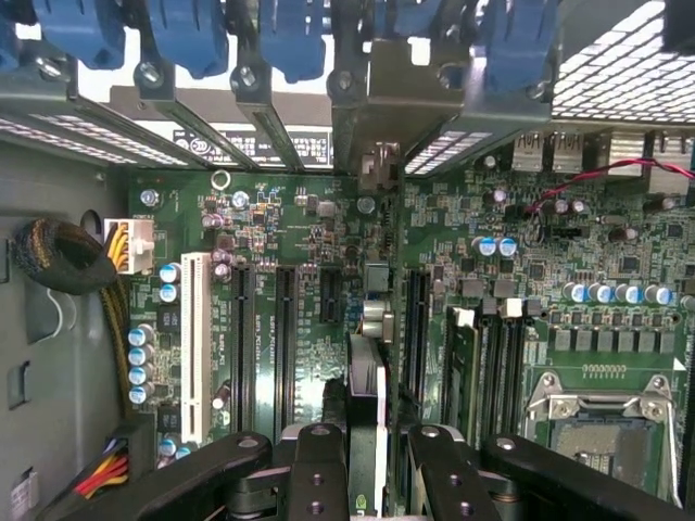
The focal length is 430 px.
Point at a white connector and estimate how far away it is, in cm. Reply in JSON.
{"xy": [196, 335], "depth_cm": 19.2}
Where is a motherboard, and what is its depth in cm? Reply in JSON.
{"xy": [303, 216], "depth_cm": 20.0}
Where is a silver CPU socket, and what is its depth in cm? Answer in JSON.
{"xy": [593, 434], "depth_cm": 21.0}
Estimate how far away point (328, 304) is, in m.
0.20
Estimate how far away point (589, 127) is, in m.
0.17
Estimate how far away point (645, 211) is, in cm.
20.3
